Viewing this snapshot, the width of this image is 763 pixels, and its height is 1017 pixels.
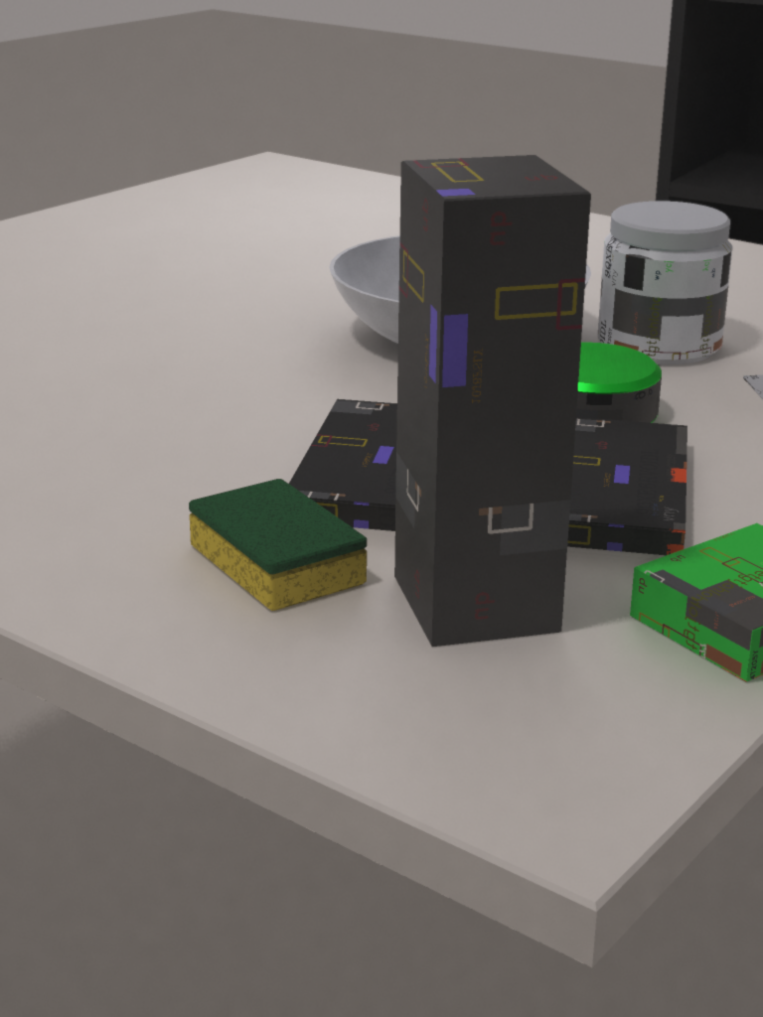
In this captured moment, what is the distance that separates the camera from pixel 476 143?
4.519 metres

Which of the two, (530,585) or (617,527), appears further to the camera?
(617,527)

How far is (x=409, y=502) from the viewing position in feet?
2.486

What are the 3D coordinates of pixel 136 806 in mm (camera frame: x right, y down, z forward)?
(-254, 309, 1639)

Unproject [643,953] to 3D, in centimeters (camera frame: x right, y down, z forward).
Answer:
(23.9, 40.7, 144.4)

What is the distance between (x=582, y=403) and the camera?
3.162 ft

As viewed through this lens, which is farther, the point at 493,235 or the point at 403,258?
the point at 403,258

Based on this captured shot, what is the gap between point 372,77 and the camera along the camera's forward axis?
544.0 cm

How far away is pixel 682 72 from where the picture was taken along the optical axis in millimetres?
1961

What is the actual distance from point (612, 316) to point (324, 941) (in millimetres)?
675

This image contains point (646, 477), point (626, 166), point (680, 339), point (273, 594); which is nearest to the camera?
point (273, 594)

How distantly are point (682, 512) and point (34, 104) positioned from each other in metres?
4.484

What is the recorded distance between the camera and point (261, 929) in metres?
1.470

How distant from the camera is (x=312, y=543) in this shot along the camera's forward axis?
0.780 m

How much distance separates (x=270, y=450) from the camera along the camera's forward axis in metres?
0.953

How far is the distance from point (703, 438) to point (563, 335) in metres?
0.312

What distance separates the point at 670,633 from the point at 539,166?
22.6 centimetres
